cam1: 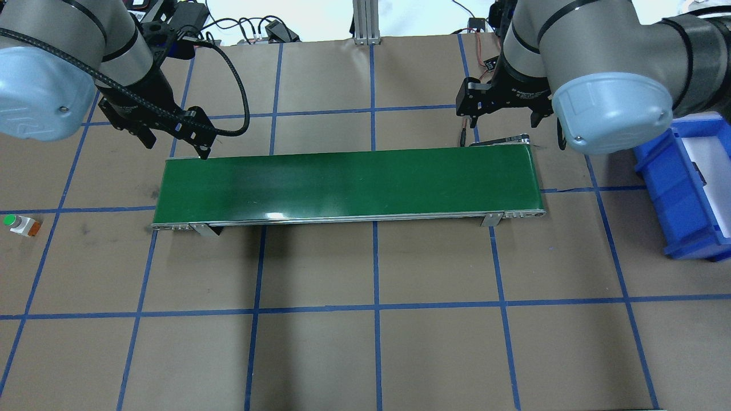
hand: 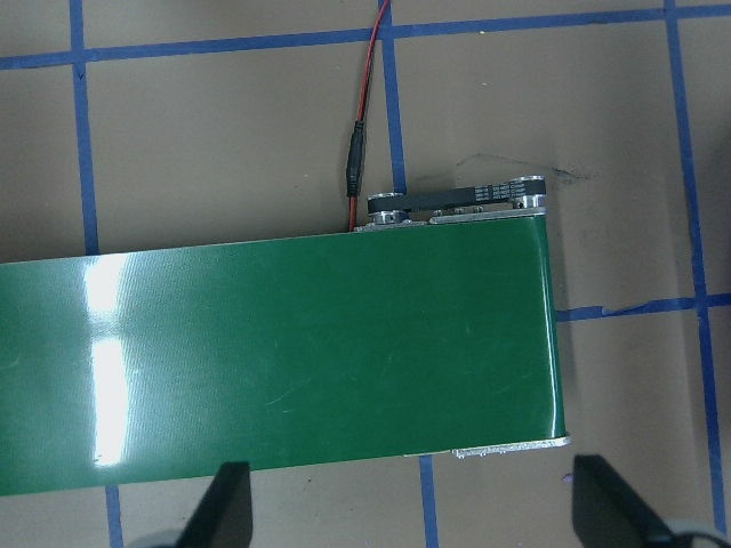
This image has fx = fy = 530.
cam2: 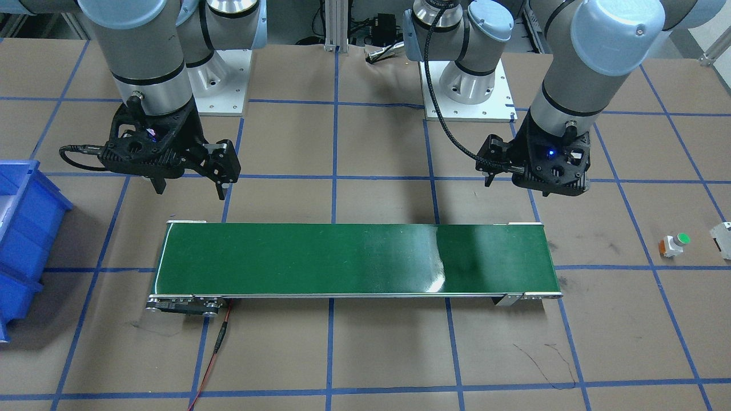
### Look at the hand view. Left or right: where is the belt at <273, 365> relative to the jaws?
Confirmed: left.

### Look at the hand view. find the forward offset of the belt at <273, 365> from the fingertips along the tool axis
About 18.7 cm along the axis.

